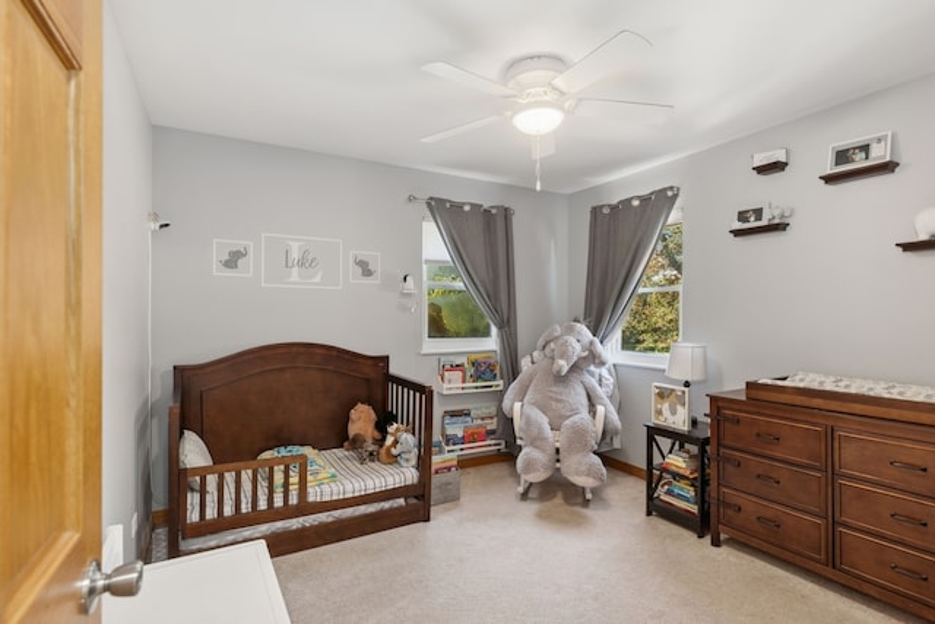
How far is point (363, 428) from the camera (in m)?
3.375
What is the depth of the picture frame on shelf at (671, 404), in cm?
313.3
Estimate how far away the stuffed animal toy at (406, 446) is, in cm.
308.8
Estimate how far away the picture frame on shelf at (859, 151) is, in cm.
254.1
